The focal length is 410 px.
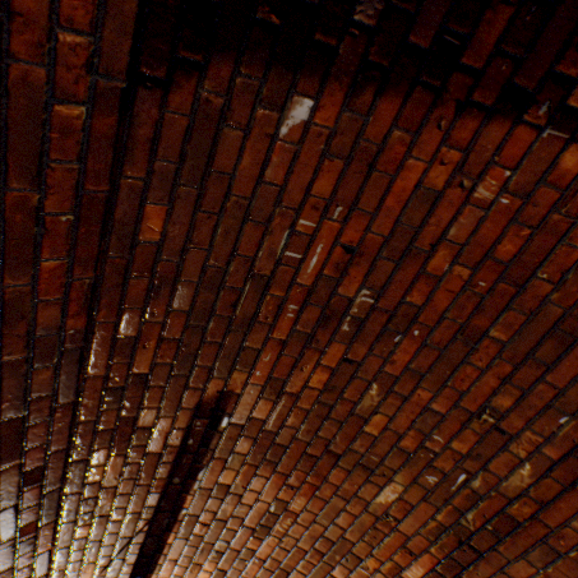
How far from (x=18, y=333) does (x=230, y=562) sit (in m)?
2.58

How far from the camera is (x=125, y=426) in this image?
2.05 metres

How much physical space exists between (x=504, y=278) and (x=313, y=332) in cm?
80

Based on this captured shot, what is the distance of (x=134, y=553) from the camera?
2922 millimetres

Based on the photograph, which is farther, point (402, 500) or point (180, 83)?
point (402, 500)

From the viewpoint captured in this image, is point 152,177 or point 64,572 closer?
point 152,177

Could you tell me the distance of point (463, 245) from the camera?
1.61m

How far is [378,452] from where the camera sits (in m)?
2.27

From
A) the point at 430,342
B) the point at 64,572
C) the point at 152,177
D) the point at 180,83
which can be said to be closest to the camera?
the point at 180,83

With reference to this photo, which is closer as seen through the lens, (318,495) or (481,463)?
(481,463)

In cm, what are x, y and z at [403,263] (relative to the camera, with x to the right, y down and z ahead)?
(45, -11, 167)

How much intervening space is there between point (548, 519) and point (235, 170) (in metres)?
2.10

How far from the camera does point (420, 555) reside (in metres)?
2.50

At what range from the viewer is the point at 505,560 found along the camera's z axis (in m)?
2.25

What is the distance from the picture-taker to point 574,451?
1893 millimetres

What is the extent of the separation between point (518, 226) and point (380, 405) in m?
1.04

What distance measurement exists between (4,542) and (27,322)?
1.43 metres

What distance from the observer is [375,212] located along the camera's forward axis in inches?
60.8

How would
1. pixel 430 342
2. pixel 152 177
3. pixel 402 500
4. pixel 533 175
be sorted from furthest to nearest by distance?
pixel 402 500, pixel 430 342, pixel 533 175, pixel 152 177

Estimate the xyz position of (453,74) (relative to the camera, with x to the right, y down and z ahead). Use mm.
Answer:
(518, -683, 1275)

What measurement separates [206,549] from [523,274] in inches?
108

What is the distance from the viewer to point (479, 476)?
214 cm

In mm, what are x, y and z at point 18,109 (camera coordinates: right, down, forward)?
(-619, -412, 855)
